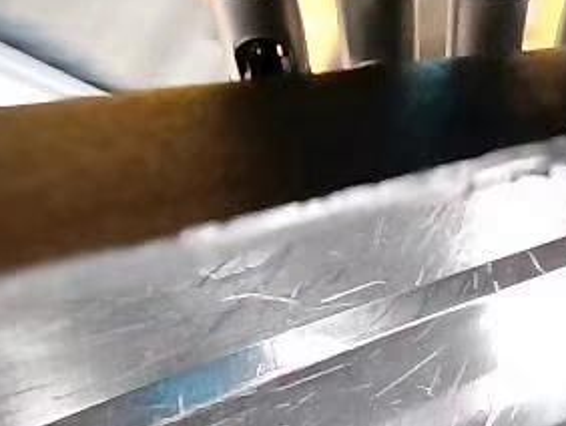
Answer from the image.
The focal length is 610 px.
### is the spot at pixel (x=45, y=250) closer than 16 cm to the camera
yes

### is the spot at pixel (x=562, y=151) closer than 20 cm to the camera
yes

### is the spot at pixel (x=510, y=37) closer than 27 cm to the camera
yes

### is the spot at pixel (x=29, y=226) closer than 10 cm to the camera
yes

